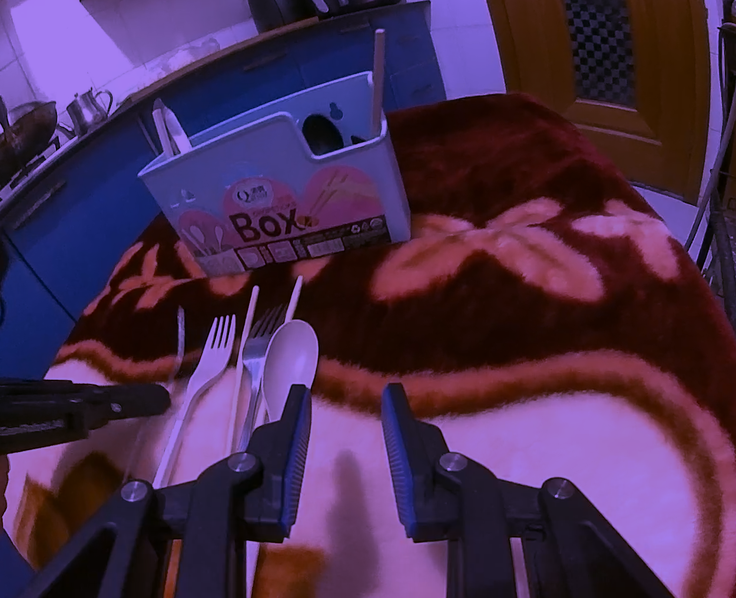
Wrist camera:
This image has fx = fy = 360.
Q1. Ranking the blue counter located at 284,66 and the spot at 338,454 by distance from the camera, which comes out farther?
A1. the blue counter located at 284,66

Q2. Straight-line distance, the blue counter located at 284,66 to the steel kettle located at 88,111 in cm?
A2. 62.4 cm

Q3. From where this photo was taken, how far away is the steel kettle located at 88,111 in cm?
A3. 73.6 cm

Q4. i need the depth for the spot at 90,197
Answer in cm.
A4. 56.3 cm

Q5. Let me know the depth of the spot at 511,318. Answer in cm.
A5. 17.5 cm

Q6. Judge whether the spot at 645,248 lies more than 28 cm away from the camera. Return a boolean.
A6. false

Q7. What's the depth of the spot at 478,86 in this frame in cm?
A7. 130.4 cm

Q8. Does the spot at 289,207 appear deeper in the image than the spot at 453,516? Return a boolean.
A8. true

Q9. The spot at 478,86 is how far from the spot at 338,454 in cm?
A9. 159.3 cm

